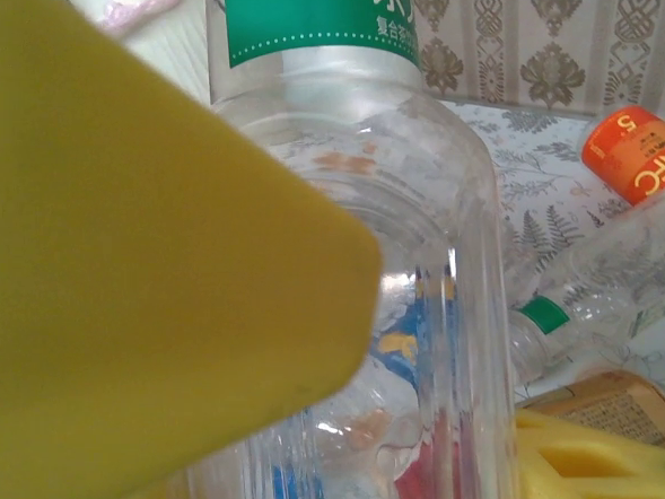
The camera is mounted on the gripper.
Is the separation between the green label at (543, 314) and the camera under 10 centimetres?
No
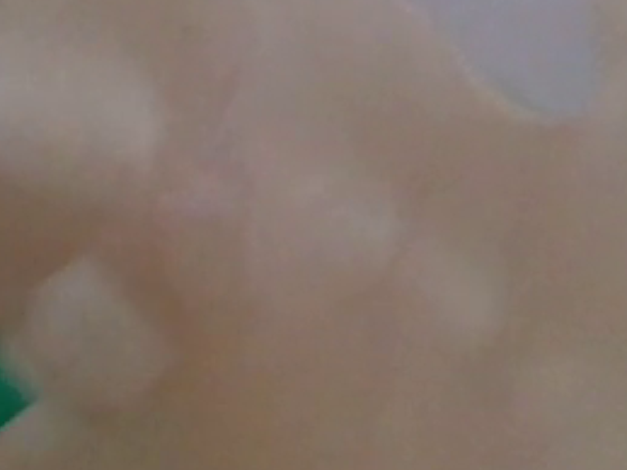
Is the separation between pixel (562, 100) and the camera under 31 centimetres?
Yes
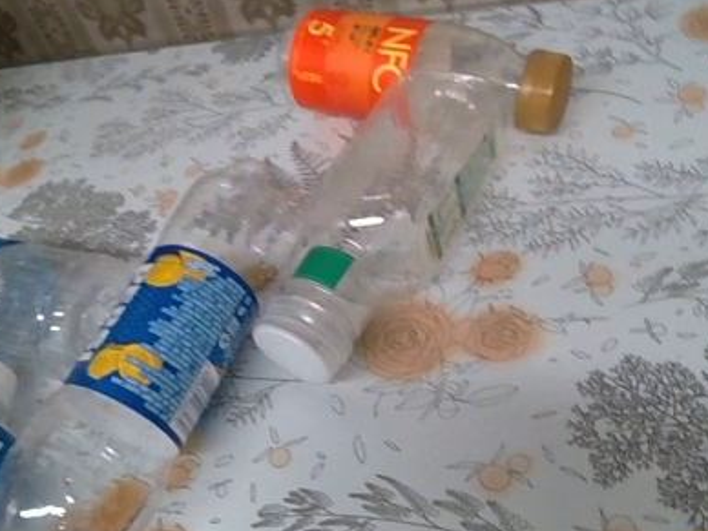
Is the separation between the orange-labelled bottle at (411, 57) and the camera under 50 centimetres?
Yes
